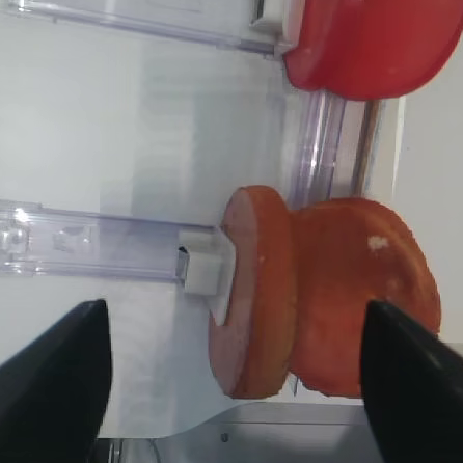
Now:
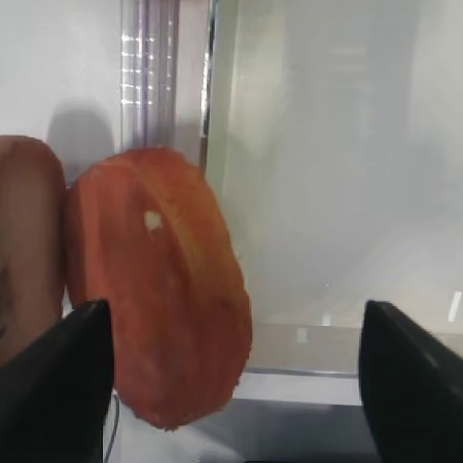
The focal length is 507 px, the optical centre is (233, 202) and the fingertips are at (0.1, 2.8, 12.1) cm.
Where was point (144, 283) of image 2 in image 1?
[363, 288]
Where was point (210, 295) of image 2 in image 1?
[428, 292]
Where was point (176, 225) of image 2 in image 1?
[401, 245]
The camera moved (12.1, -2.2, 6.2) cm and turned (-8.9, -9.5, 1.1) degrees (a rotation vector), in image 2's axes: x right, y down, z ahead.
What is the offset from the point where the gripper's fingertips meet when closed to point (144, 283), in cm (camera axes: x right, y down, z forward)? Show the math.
Match in image 1: (363, 288)
Lens distortion: small
With the camera's turn undone = (363, 288) rotated by (8.9, 9.5, -1.1) degrees = (456, 207)
Parallax in x = 456 - 144 = 312 px
Pixels from centre = 456 - 233 = 223 px
Depth = (focal length · move right - pixels from centre · move ahead) / parallax = (507 · 12.1 - 223 · 6.2) / 312 = (6134.7 - 1382.6) / 312 = 4752.1 / 312 = 15.2 cm
Right of the camera = (x - centre x) · depth / focal length = (144 - 233) · 15.2 / 507 = -2.7 cm
Down from the camera = (y - centre y) · depth / focal length = (283 - 202) · 15.2 / 507 = 2.4 cm
Offset = (right, down, depth) - fingertips = (-2.7, 2.4, 15.2) - (0.1, 2.8, 12.1) = (-2.8, -0.4, 3.1) cm
Between the fingers? no
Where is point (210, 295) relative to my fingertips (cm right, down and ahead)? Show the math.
Match in image 1: (428, 292)
Lens distortion: small
With the camera's turn undone = (428, 292) rotated by (8.9, 9.5, -1.1) degrees = (529, 211)
Parallax in x = 529 - 210 = 319 px
Pixels from centre = 529 - 233 = 296 px
Depth = (focal length · move right - pixels from centre · move ahead) / parallax = (507 · 12.1 - 296 · 6.2) / 319 = (6134.7 - 1835.2) / 319 = 4299.5 / 319 = 13.5 cm
Right of the camera = (x - centre x) · depth / focal length = (210 - 233) · 13.5 / 507 = -0.6 cm
Down from the camera = (y - centre y) · depth / focal length = (295 - 202) · 13.5 / 507 = 2.5 cm
Offset = (right, down, depth) - fingertips = (-0.6, 2.5, 13.5) - (0.1, 2.8, 12.1) = (-0.7, -0.3, 1.4) cm
Between the fingers? maybe
